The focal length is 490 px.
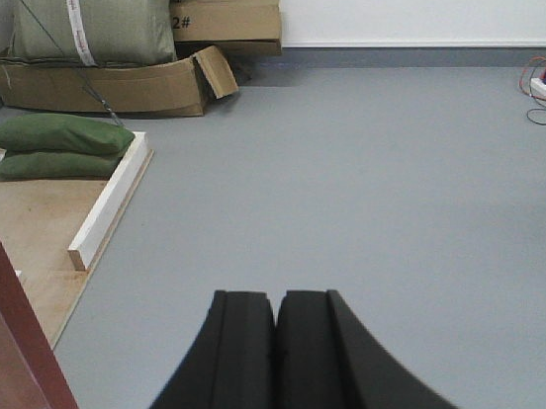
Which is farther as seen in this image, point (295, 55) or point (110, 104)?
point (295, 55)

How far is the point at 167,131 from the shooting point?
2.096 metres

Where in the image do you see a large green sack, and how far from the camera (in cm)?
[93, 16], 193.2 cm

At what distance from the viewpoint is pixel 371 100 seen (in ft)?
7.488

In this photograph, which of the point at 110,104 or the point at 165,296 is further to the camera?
the point at 110,104

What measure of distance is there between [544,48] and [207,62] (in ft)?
5.586

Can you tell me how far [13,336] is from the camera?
636 mm

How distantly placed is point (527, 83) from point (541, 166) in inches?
30.10

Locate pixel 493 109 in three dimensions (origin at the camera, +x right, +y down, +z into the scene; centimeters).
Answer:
(97.8, -42.5, 217.8)

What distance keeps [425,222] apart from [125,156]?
1060mm

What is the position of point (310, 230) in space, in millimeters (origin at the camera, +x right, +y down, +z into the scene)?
(117, 83, 1549)

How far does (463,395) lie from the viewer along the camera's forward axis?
3.573 ft

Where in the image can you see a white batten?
(109, 203)

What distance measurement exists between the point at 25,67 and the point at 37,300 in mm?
1191

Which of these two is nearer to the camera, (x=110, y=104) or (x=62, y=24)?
(x=62, y=24)

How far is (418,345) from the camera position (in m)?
1.197

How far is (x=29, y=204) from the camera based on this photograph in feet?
5.484

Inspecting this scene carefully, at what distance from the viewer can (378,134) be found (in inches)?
79.85

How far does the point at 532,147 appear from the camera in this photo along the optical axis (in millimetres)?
1912
